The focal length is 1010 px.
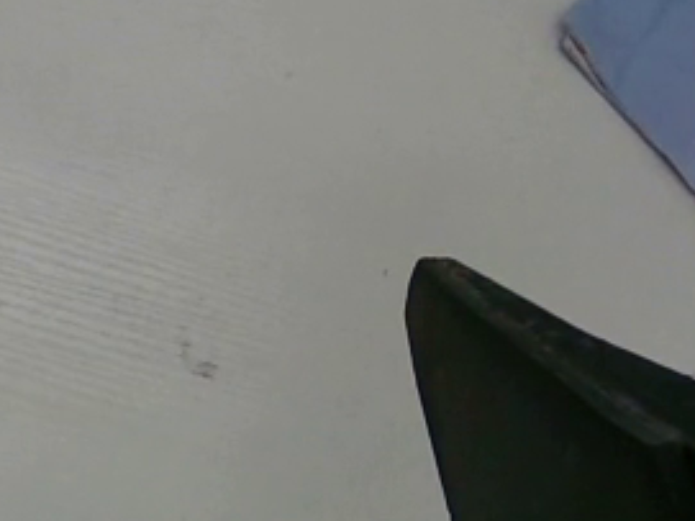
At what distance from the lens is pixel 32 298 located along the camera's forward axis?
0.380 meters

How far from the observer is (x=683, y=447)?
85 millimetres

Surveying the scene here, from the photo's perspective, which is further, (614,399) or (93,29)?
(93,29)

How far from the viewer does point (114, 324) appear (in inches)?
15.29

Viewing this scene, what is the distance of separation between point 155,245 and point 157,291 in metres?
0.019

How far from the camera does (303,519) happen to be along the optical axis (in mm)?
398

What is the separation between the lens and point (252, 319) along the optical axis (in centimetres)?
40.5

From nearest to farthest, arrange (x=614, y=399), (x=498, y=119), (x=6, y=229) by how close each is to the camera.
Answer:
(x=614, y=399)
(x=6, y=229)
(x=498, y=119)

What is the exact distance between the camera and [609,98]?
0.469 metres

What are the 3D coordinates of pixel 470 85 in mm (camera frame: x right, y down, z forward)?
(52, -77, 451)

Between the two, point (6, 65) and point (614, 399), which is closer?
point (614, 399)

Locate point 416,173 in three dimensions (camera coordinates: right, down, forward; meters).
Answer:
(0.028, -0.037, 0.437)

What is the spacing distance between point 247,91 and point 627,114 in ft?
0.558

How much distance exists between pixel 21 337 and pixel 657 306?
266mm

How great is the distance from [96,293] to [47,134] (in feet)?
0.223

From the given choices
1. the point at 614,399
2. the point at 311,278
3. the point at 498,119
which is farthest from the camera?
the point at 498,119

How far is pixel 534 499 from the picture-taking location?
111mm

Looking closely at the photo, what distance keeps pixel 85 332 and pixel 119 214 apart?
0.049m

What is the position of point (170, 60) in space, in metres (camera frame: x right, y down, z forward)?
(-0.074, -0.084, 0.413)

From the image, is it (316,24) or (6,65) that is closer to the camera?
(6,65)

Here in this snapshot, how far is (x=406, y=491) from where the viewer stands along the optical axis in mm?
413

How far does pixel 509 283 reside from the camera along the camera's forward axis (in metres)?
0.440

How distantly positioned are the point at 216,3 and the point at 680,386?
352mm
